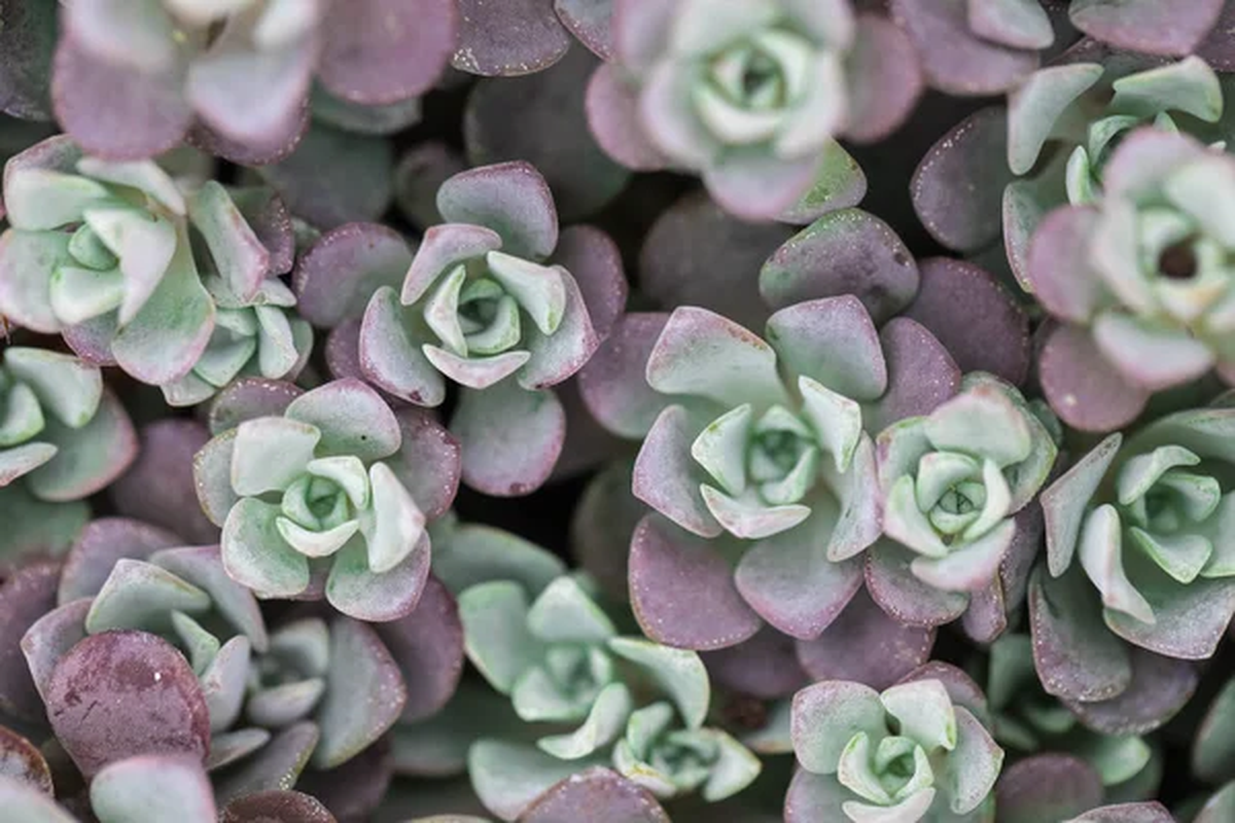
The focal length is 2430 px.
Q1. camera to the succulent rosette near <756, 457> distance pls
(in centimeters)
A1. approx. 30.0 centimeters

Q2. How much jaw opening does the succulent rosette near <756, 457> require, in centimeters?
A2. approx. 4.7 centimeters

